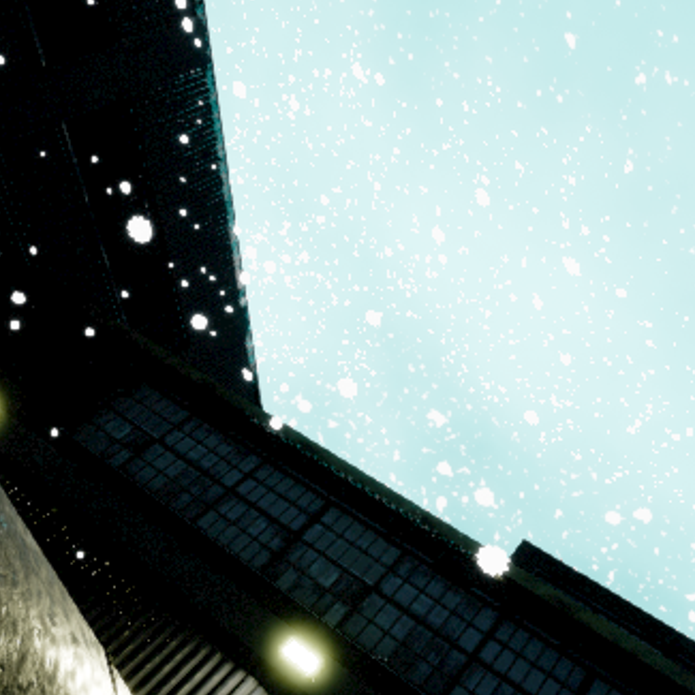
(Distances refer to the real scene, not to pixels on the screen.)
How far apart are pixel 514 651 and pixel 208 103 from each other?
15.8 m

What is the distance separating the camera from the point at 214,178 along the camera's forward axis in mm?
19930

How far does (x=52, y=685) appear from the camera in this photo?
3.24 m

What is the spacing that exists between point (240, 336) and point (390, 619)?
16.2 meters

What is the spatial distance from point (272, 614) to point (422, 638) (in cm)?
176

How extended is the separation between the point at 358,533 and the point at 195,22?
44.3 feet

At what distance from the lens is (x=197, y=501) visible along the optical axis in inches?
355

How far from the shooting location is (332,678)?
22.7 ft

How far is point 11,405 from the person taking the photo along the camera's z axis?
10245 millimetres

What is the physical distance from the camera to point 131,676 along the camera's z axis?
7013 mm

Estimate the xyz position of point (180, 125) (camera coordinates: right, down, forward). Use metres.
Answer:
(-3.96, -5.15, 18.42)

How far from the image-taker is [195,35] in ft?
57.7

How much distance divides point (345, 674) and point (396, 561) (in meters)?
1.68

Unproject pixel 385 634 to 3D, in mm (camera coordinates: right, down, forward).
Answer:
(458, 3359, 7478)

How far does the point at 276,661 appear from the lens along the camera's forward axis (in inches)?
280

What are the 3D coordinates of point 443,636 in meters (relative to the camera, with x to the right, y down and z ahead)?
(1.13, 3.39, 7.44)

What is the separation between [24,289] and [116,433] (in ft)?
12.7

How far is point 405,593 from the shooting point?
7888 millimetres
